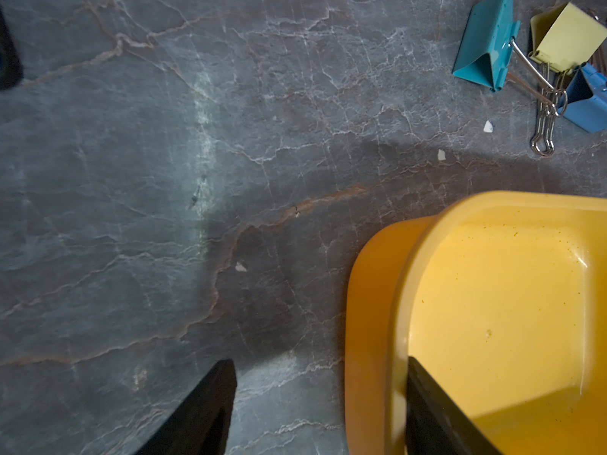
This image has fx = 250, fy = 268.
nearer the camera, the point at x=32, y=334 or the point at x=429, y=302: the point at x=32, y=334
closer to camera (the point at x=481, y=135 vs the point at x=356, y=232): the point at x=356, y=232
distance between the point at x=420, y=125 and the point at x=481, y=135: 5.4 centimetres
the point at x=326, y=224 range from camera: 14.5 centimetres
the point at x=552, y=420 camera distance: 18.1 centimetres
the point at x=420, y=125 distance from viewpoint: 16.3 centimetres
